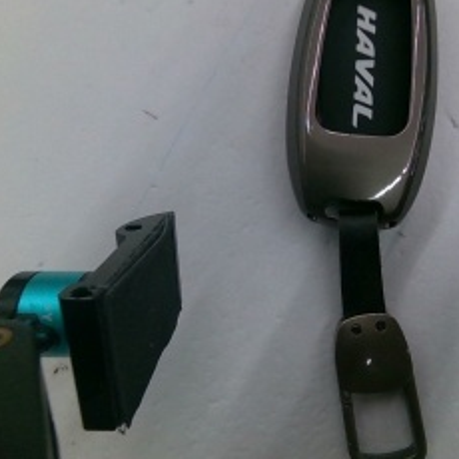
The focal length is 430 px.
**Tell me the width of the black strap located at column 358, row 218 in the real world. Use a full sentence.**
The width of the black strap located at column 358, row 218 is 1.1 centimeters.

**How much length does the black strap located at column 358, row 218 have? Use a full sentence.**
Along its longest axis, the black strap located at column 358, row 218 measures 2.8 centimeters.

**Tell me the distance from the viewpoint to the black strap located at column 358, row 218. Use a full sentence.**
Measured from the camera, the black strap located at column 358, row 218 is 11.5 centimeters away.

